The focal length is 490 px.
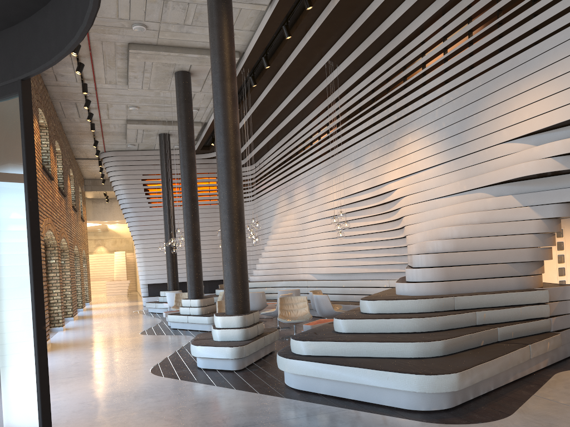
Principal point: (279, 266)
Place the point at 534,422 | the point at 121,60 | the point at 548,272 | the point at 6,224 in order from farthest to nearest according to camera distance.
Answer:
the point at 121,60 > the point at 548,272 > the point at 534,422 > the point at 6,224

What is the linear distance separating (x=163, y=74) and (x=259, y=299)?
5.78 metres

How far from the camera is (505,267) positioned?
632 centimetres

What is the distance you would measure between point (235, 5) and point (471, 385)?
743 centimetres

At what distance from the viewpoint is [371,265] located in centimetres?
1145

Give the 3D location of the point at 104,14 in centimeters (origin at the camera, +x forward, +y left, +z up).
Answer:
(893, 317, 460)

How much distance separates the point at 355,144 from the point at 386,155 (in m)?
1.38

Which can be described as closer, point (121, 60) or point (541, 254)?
point (541, 254)

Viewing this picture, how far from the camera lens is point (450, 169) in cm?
772

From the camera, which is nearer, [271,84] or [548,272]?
[548,272]

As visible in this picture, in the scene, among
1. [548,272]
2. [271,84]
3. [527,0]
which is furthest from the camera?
[271,84]

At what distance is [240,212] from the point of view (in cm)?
722

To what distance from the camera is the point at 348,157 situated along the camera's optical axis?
1108 cm

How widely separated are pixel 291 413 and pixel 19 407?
8.39 feet

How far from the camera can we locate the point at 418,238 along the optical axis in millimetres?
8104

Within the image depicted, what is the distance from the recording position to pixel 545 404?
4464 millimetres

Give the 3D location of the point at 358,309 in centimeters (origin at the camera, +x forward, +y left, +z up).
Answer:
(672, -109, -59)

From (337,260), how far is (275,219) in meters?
4.73

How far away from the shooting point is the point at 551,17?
5.81 metres

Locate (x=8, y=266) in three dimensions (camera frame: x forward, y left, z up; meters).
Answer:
(2.65, 1.47, 0.00)

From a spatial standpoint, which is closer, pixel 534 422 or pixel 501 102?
pixel 534 422

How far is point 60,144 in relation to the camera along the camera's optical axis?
48.7 ft

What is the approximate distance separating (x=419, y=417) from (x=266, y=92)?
1019 centimetres
